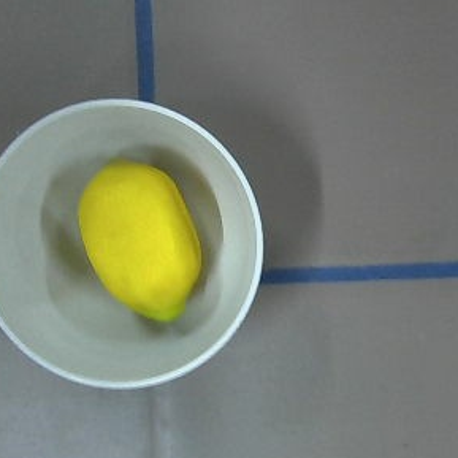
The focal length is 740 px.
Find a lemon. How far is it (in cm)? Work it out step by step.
Position in the image: (140, 240)
Edge pixels: (109, 162), (172, 319)
Span in the image = sqrt((172 - 109)**2 + (319 - 162)**2) = 169 px
Physical span ~ 9.3 cm
Distance from the camera = focal length * physical span / span in the image = 740 * 9.3 / 169 = 40.7 cm
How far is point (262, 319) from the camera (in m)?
0.455
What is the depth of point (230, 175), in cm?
38.5
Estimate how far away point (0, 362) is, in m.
0.460
